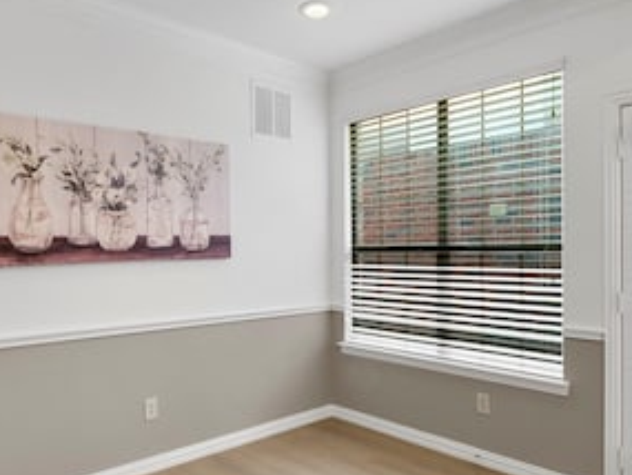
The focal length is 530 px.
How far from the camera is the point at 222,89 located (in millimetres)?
3484

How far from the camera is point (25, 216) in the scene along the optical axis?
2.54 metres

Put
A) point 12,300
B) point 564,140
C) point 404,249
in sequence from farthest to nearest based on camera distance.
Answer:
point 404,249
point 564,140
point 12,300

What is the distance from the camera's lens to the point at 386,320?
12.8ft

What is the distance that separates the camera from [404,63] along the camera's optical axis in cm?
371

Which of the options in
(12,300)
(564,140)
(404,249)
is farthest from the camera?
(404,249)

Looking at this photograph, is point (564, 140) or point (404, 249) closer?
point (564, 140)

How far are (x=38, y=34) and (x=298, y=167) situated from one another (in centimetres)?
192

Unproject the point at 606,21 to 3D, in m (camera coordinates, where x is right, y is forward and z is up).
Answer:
(1.45, 2.85, 1.09)

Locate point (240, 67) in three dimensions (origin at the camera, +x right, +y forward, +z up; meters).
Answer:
(-0.53, 3.59, 1.14)

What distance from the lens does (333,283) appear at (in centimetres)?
422

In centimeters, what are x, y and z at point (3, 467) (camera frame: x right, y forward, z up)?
(-153, 248, -112)

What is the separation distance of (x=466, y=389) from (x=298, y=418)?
4.12ft

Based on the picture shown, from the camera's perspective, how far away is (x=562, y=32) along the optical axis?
118 inches

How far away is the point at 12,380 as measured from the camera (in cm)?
253

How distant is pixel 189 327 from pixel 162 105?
53.6 inches

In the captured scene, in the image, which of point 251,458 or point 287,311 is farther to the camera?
point 287,311

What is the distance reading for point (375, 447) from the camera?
11.6 feet

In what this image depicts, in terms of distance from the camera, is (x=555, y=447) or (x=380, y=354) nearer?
(x=555, y=447)

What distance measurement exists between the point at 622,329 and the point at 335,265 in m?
2.00

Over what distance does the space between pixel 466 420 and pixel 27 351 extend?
255 centimetres

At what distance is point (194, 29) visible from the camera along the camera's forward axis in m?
3.28

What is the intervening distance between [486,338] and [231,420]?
5.60ft
